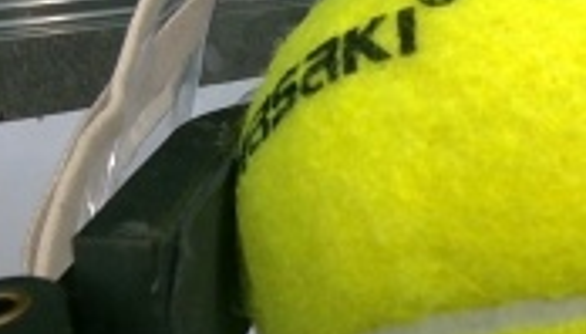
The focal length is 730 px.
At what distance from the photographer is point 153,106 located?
10.20 inches

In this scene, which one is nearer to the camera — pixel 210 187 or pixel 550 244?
pixel 550 244

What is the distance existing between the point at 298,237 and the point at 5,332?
26mm

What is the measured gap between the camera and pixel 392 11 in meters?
0.072

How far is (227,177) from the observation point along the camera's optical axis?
84mm

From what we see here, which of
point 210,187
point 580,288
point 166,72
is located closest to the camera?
point 580,288

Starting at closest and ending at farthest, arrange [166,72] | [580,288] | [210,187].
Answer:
[580,288], [210,187], [166,72]

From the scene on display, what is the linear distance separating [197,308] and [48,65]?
1302 millimetres

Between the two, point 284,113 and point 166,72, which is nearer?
point 284,113

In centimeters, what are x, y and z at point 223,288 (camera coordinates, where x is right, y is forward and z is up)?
(-0.7, 8.4, -1.3)

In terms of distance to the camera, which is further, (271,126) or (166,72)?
(166,72)

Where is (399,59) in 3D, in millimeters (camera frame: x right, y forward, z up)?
(10, 69, 10)

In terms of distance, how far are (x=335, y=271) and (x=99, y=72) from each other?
1.283 metres

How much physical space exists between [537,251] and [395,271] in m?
0.013

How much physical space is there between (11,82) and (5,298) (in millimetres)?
1298

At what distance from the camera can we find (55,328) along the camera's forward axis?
6.8 cm

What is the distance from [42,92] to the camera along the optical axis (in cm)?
128.1

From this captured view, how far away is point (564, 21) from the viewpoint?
0.212ft

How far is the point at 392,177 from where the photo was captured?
0.066 m

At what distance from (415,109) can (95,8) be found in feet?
4.403

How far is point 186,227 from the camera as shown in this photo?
0.244 ft

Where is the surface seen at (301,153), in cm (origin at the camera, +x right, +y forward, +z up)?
(0.1, 7.3, 0.1)

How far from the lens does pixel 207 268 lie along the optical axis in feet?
0.261
